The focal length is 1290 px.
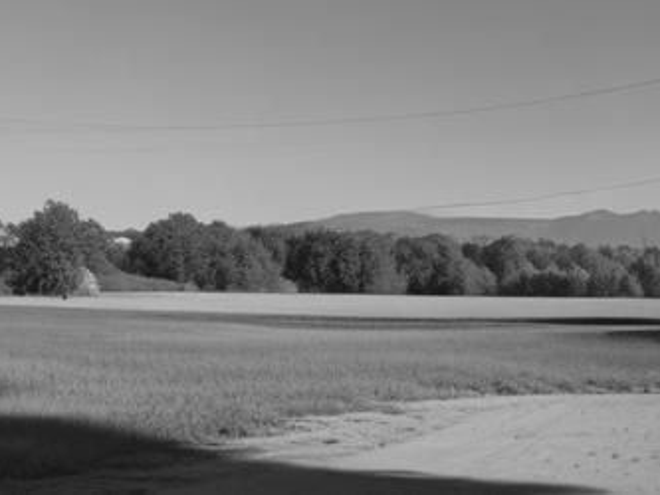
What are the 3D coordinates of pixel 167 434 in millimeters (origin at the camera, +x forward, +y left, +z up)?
(14938, 1753, -2077)

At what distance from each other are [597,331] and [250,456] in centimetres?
4020

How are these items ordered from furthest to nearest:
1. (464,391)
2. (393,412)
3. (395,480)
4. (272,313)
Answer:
(272,313), (464,391), (393,412), (395,480)

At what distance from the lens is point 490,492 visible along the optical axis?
10231mm

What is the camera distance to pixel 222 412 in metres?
17.4

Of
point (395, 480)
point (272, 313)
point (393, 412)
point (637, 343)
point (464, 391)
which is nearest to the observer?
point (395, 480)

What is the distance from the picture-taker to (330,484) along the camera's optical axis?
36.4 feet

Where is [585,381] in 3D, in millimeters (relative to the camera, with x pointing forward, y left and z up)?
(25746, -5129, -2712)

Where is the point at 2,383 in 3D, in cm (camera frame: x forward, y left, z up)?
(2097, 487, -207)

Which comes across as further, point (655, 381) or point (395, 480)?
point (655, 381)

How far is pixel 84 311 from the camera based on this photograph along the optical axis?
7523cm

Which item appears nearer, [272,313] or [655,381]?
[655,381]

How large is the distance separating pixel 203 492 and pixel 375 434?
17.2ft

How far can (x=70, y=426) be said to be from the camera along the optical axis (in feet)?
49.5

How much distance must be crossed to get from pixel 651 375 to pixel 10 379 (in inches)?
512

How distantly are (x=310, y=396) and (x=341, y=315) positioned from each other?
57.2 metres

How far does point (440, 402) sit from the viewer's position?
21.0 metres

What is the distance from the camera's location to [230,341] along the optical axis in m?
41.2

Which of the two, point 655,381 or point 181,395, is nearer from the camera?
point 181,395

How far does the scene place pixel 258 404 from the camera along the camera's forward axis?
1878cm

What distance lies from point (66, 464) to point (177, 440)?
2367 mm

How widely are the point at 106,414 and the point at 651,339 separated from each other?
31113mm

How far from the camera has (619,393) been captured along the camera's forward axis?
23.8m
